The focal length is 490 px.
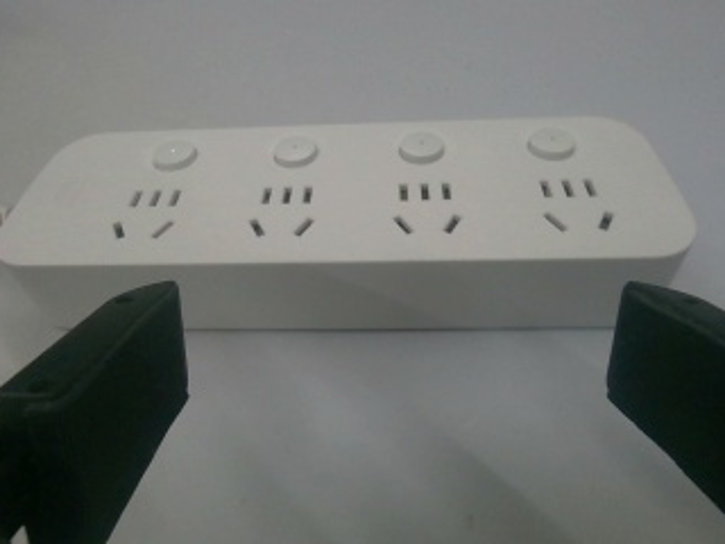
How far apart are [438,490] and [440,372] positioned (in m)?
0.03

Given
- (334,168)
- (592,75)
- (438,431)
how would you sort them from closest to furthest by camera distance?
(438,431), (334,168), (592,75)

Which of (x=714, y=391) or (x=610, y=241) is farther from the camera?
(x=610, y=241)

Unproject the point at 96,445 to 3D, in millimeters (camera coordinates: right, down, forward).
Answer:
(-34, 22, 61)

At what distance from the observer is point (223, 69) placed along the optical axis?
0.28m

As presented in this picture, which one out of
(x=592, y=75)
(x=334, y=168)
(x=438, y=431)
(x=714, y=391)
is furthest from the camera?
(x=592, y=75)

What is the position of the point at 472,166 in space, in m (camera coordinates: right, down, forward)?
(0.034, -0.033, 0.156)

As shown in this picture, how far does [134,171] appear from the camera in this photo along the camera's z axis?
6.37 inches

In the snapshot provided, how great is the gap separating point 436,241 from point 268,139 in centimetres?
7.5

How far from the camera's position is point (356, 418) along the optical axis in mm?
135

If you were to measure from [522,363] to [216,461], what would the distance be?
0.294ft

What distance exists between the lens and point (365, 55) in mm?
280

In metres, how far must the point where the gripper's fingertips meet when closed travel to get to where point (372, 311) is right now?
0.03

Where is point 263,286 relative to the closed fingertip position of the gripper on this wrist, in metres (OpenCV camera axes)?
(-0.032, -0.002, 0.025)

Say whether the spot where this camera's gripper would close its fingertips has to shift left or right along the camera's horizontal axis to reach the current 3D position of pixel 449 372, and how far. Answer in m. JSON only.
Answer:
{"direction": "right", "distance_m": 0.021}

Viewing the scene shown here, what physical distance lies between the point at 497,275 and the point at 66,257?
120 millimetres

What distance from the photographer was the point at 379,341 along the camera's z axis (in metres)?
0.15

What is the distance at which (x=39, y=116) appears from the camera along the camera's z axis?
0.25m

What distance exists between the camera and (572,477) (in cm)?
12.3

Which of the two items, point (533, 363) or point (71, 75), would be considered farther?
point (71, 75)

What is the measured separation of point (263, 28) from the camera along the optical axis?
0.31 meters

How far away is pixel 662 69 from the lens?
261mm

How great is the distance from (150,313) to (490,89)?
0.22m

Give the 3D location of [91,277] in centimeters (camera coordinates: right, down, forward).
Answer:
(-7.7, 0.2, 13.7)

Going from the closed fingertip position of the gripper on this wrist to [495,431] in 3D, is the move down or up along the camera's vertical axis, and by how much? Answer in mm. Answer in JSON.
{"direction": "down", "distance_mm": 36}

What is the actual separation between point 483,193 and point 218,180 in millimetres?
83
